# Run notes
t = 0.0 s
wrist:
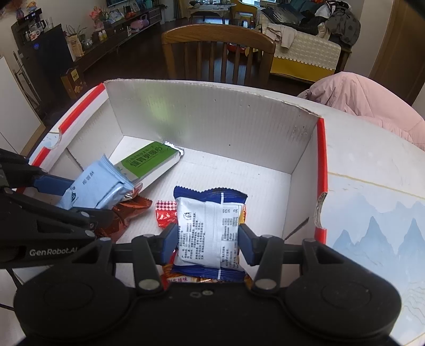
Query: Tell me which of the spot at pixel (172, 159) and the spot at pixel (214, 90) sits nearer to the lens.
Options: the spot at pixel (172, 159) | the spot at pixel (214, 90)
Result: the spot at pixel (214, 90)
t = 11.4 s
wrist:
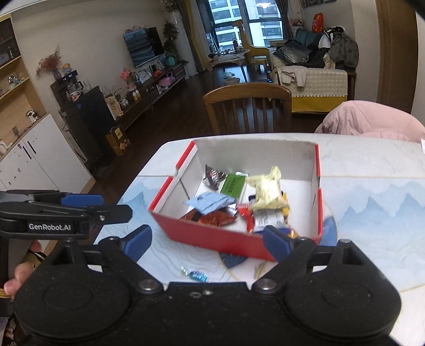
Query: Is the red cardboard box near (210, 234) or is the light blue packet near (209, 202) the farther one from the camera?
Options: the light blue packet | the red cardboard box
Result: the light blue packet
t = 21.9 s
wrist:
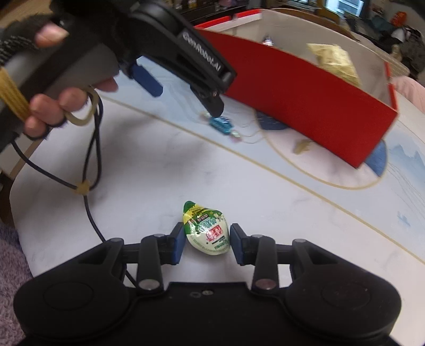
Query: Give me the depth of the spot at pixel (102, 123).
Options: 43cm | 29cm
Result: 29cm
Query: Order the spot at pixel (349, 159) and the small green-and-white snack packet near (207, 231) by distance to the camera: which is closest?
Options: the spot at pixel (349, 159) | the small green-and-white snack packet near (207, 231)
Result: the small green-and-white snack packet near (207, 231)
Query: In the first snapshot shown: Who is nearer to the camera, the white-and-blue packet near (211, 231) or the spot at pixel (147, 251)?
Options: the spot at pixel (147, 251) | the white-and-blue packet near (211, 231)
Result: the spot at pixel (147, 251)
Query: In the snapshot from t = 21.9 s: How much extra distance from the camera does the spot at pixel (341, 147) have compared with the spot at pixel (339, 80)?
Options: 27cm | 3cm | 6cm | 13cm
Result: 6cm
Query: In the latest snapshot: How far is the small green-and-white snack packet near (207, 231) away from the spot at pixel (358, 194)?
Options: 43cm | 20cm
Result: 20cm
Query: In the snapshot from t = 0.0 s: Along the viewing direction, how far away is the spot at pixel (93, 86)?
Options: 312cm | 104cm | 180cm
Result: 180cm
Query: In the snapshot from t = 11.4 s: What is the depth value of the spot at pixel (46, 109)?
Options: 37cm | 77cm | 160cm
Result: 160cm
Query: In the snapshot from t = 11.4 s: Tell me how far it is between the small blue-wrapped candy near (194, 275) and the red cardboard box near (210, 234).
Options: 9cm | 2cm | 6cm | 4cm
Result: 9cm
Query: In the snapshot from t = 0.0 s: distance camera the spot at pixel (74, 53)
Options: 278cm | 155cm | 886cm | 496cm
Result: 155cm
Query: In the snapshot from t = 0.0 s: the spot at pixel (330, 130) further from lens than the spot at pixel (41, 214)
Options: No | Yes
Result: Yes
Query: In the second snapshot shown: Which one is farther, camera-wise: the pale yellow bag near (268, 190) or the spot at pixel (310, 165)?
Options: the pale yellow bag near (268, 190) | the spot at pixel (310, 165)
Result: the spot at pixel (310, 165)
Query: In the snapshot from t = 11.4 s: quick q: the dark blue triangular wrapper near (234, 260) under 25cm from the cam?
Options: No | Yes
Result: No
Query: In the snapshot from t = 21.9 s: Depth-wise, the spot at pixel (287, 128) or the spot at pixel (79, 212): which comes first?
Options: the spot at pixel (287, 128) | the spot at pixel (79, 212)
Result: the spot at pixel (79, 212)
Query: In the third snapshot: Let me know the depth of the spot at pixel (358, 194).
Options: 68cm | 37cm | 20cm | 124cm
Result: 20cm
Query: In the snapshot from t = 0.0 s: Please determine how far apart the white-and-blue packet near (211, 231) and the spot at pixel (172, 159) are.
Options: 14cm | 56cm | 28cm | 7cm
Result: 14cm
